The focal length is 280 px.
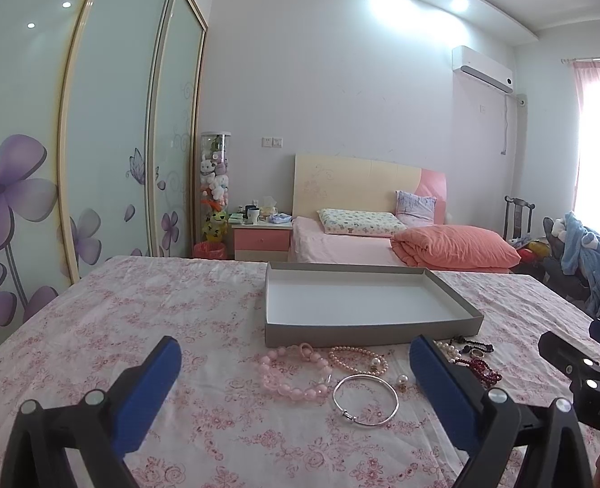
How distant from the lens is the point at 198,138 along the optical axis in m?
2.17

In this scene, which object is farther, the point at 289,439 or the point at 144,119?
the point at 144,119

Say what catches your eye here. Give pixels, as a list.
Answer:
- thin silver bangle (366, 399)
- pink bead bracelet (295, 374)

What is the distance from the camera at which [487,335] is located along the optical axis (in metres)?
0.35

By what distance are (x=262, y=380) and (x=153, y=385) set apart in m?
0.21

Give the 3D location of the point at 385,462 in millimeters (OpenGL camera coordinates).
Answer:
(73, -178, -168)

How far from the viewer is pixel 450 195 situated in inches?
99.43

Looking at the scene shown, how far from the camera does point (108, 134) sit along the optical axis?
37.34 inches

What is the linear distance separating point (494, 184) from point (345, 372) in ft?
10.65

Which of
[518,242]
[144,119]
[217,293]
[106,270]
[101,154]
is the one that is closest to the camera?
[217,293]

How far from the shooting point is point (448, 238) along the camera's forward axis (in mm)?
1337

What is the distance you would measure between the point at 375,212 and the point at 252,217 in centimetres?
105.1

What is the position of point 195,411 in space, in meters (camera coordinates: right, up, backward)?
(-0.097, -0.153, -0.208)

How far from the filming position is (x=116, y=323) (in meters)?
0.32

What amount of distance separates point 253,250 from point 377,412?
1969 mm

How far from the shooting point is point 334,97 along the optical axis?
7.220 feet

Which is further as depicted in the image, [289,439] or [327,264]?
[327,264]

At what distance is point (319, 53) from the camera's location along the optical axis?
2072mm
